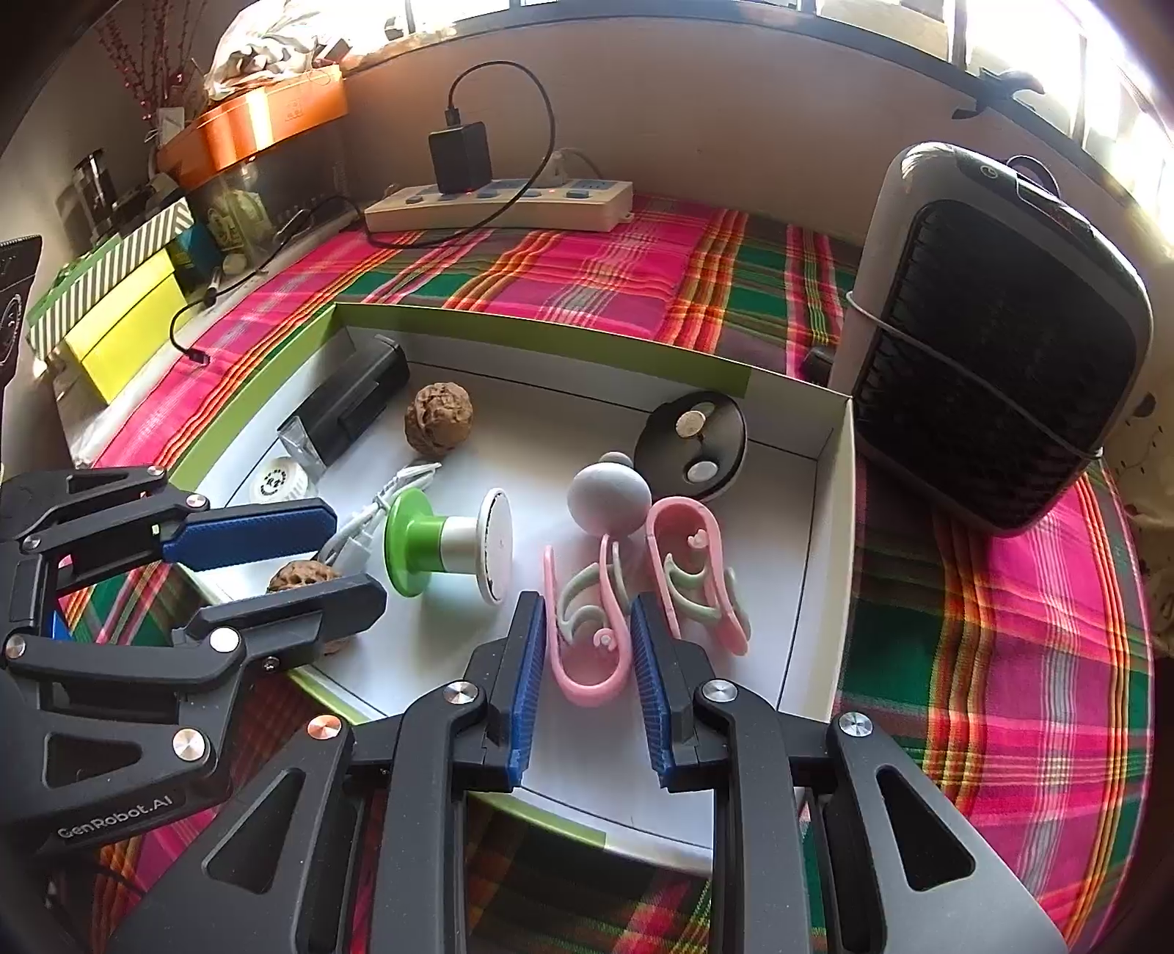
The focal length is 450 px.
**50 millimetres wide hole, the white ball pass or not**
Yes.

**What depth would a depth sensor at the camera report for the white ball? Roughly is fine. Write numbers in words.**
One hundred thirty-three millimetres.

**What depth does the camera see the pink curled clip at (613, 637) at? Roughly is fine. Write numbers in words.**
One hundred twelve millimetres.

